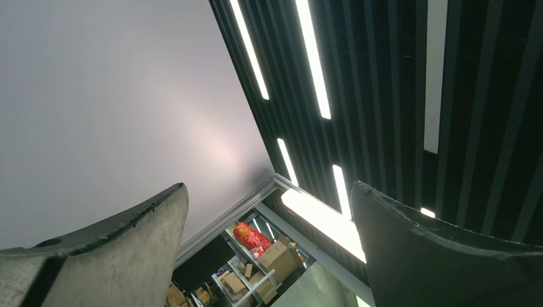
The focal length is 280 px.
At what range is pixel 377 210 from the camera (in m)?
0.11

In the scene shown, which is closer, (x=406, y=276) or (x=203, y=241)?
(x=406, y=276)

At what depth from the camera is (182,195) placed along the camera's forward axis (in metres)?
0.14

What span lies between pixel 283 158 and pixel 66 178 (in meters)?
2.96

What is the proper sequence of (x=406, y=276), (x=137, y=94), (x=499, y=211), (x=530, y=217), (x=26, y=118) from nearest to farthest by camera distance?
(x=406, y=276)
(x=26, y=118)
(x=137, y=94)
(x=530, y=217)
(x=499, y=211)

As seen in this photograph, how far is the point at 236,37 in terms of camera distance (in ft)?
9.86

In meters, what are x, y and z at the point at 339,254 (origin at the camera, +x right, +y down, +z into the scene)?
(0.943, 1.400, 3.863)

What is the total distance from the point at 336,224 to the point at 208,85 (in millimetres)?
455

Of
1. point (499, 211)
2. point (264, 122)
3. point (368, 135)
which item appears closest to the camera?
point (499, 211)

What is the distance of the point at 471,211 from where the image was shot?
1.79 meters

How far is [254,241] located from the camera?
420.0cm

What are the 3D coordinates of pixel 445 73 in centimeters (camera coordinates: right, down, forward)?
(92.2, -42.6, 146.6)

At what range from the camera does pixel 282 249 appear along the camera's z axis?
149.58 inches

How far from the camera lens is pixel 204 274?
3.000 feet

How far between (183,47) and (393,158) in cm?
186.2

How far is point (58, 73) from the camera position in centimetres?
51.3

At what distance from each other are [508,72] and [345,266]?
3252mm

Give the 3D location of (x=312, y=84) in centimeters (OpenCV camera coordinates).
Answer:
(34.8, -58.2, 236.3)

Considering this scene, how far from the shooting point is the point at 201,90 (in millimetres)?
676

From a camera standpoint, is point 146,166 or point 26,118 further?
point 146,166

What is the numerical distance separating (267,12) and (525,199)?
2.21 m

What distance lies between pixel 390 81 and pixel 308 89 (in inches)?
30.42

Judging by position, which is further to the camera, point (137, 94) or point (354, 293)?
point (354, 293)
